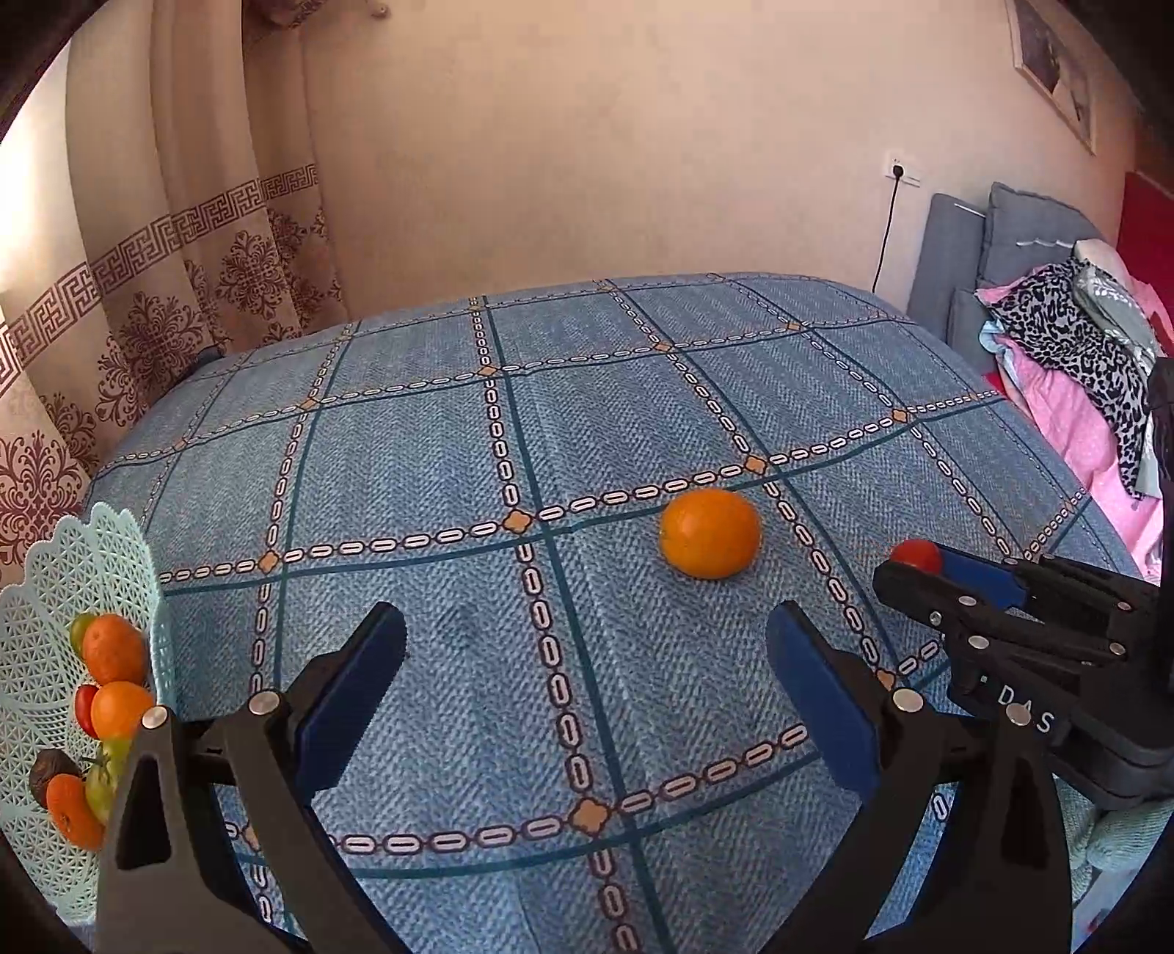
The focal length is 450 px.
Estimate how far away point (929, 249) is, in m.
0.979
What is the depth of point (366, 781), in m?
0.118
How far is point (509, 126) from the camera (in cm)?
71.2
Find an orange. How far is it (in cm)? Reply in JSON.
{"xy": [711, 532], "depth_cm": 17.1}
